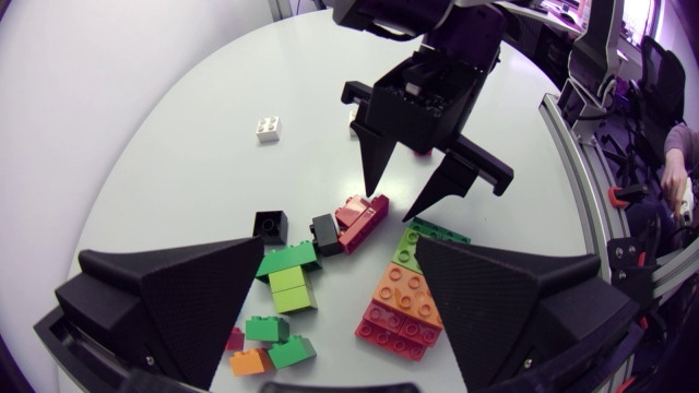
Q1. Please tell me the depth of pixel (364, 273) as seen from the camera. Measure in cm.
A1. Approximately 22.7 centimetres.

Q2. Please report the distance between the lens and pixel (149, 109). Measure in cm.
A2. About 51.4 centimetres.

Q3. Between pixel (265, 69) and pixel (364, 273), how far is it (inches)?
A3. My estimate is 18.1 inches.

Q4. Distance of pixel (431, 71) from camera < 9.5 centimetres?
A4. No

